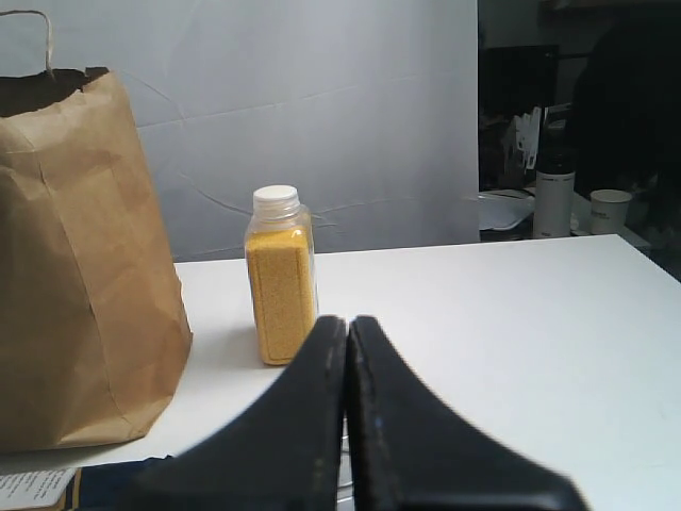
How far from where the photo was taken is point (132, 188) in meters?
0.41

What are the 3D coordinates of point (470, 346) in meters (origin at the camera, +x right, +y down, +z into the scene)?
(0.125, 0.107, 0.500)

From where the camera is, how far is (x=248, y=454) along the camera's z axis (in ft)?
0.20

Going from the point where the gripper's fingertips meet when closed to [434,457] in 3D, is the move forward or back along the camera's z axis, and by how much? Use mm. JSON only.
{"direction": "back", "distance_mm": 58}

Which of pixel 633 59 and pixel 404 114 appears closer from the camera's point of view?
pixel 404 114

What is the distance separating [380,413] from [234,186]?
876 millimetres

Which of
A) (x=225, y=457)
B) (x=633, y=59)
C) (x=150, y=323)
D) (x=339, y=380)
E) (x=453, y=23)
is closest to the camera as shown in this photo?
(x=225, y=457)

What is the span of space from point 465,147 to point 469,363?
1.714 ft

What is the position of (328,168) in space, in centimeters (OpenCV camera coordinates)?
(-2.0, -11.4, 92.0)

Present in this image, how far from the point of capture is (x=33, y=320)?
33.8 centimetres

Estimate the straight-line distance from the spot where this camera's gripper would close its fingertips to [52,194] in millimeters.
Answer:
277

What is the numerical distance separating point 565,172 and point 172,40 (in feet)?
2.65

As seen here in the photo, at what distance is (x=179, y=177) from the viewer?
0.91 m

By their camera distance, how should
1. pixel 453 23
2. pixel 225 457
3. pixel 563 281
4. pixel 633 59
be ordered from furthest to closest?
pixel 633 59 > pixel 453 23 > pixel 563 281 > pixel 225 457

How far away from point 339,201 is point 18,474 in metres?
0.66

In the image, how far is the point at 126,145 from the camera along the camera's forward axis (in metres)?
0.41

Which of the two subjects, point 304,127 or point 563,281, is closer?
point 563,281

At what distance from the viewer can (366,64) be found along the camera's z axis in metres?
0.85

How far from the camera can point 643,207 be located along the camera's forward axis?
1.11 m

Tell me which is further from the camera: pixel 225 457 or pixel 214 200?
pixel 214 200

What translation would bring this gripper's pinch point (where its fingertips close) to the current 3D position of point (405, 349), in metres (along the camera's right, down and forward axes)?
(0.062, 0.077, 0.383)

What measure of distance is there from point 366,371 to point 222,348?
462mm

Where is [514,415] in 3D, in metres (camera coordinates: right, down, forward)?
(0.137, 0.143, 0.414)

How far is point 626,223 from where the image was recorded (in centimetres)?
114.4

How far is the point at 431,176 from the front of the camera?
934mm

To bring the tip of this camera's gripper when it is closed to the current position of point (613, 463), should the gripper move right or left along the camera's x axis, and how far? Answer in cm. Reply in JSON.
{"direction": "right", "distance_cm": 18.8}

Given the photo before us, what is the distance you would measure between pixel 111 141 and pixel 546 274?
1.605ft
